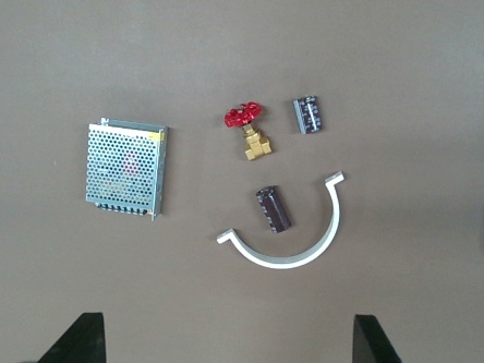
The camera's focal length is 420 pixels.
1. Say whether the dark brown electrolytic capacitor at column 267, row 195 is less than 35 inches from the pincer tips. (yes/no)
Yes
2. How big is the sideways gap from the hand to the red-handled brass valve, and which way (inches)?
0.5 inches to the right
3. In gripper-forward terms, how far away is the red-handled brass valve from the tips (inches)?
Roughly 16.4 inches
